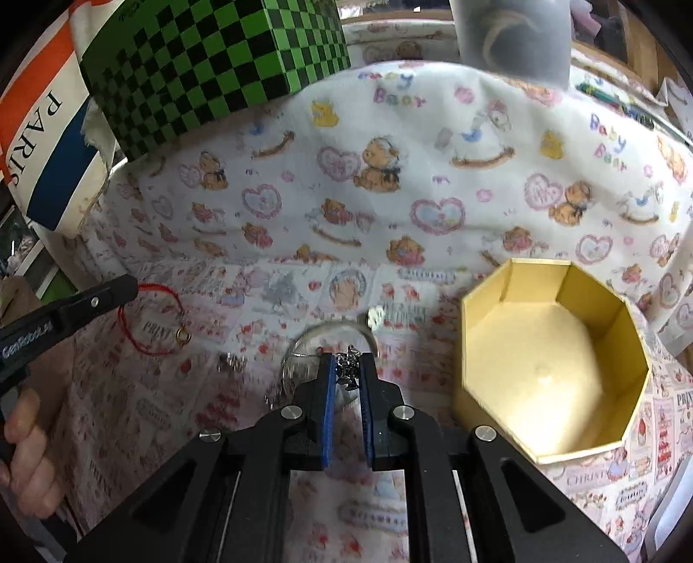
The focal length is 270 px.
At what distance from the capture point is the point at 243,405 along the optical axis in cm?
15.3

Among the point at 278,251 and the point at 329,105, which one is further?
the point at 278,251

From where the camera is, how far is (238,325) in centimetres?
19.6

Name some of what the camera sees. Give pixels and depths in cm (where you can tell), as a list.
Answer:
- open yellow octagonal box (555, 360): 12.6 cm
- silver bangle (336, 331)

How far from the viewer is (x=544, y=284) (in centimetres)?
14.6

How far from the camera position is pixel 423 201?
0.518 feet

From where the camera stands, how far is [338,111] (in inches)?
4.92

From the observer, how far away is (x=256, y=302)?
8.22 inches

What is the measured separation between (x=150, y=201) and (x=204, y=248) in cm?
8.7

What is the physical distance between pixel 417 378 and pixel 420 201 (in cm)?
10.9

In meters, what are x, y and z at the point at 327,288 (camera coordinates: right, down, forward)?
(-0.015, -0.003, 0.206)

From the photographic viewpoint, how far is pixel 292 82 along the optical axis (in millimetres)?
103

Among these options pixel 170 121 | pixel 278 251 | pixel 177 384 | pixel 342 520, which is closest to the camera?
pixel 342 520

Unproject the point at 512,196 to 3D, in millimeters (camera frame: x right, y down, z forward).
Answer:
(103, -59, 135)

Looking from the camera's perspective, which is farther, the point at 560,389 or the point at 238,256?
the point at 238,256

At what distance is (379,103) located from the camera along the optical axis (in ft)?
0.38

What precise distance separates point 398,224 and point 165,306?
0.23 m

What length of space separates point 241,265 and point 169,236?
4.62 inches
